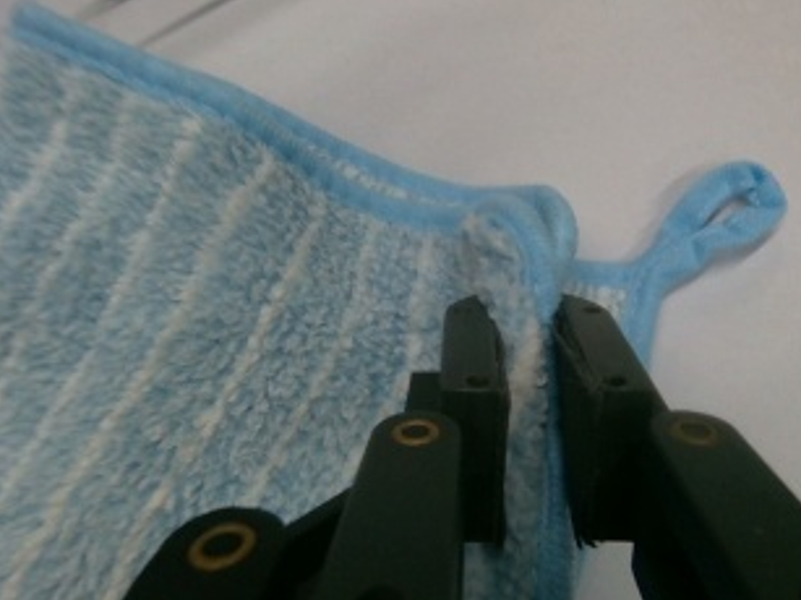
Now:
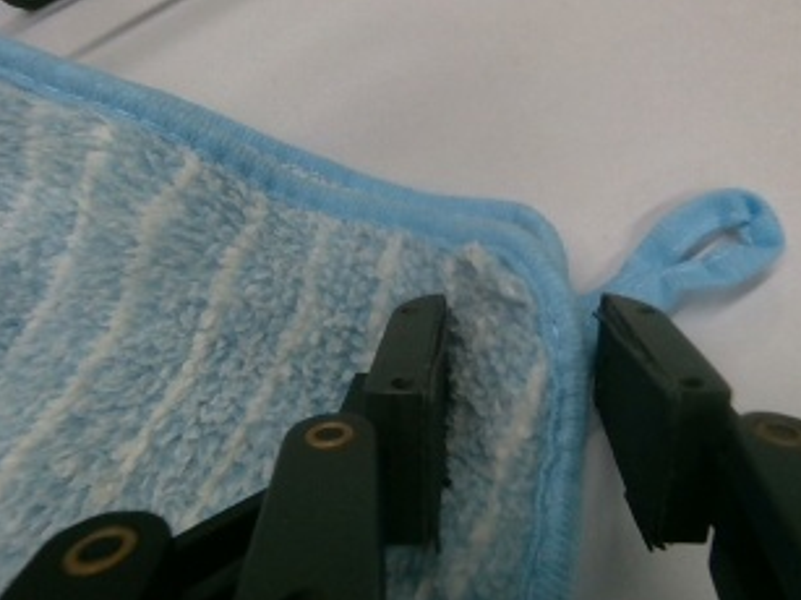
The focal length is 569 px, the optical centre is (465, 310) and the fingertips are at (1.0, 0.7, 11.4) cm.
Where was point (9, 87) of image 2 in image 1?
[102, 79]
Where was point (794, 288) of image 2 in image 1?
[799, 242]
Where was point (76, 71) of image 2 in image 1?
[165, 68]
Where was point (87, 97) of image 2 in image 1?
[175, 93]
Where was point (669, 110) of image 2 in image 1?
[695, 93]
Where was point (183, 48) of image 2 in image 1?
[239, 44]
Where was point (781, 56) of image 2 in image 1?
[789, 48]
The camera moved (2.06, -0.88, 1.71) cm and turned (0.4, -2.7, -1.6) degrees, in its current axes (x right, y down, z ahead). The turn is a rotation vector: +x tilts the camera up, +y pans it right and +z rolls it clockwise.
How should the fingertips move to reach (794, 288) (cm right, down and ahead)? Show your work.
In image 1: (799, 242)
Lens distortion: small
With the camera's turn undone = (799, 242) rotated by (-0.4, 2.7, 1.6) degrees = (838, 254)
Shift in x = 838 − 794 = 44 px
Pixels from centre = 838 − 465 = 373 px
Depth = (focal length × move right − pixels from centre × move ahead) / shift = (569 × 2.06 − 373 × 1.71) / 44 = (1172.14 − 637.83) / 44 = 534.31 / 44 = 12.1 cm
Right of the camera = (x − centre x) × depth / focal length = (794 − 465) × 12.1 / 569 = 7.0 cm
Down from the camera = (y − centre y) × depth / focal length = (288 − 310) × 12.1 / 569 = -0.5 cm
From the fingertips = (right, down, depth) − fingertips = (7.0, -0.5, 12.1) − (1.0, 0.7, 11.4) = (6.0, -1.2, 0.7) cm
Is that point where the fingertips would close? no
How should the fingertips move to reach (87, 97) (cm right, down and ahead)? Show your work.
In image 1: (175, 93)
Lens distortion: small
With the camera's turn undone = (175, 93) rotated by (-0.4, 2.7, 1.6) degrees = (215, 95)
Shift in x = 215 − 87 = 128 px
Pixels from centre = 215 − 465 = -250 px
Depth = (focal length × move right − pixels from centre × move ahead) / shift = (569 × 2.06 − (-250) × 1.71) / 128 = (1172.14 − (-427.5)) / 128 = 1599.64 / 128 = 12.5 cm
Right of the camera = (x − centre x) × depth / focal length = (87 − 465) × 12.5 / 569 = -8.3 cm
Down from the camera = (y − centre y) × depth / focal length = (97 − 310) × 12.5 / 569 = -4.7 cm
From the fingertips = (right, down, depth) − fingertips = (-8.3, -4.7, 12.5) − (1.0, 0.7, 11.4) = (-9.3, -5.4, 1.1) cm
Is that point where the fingertips would close? no
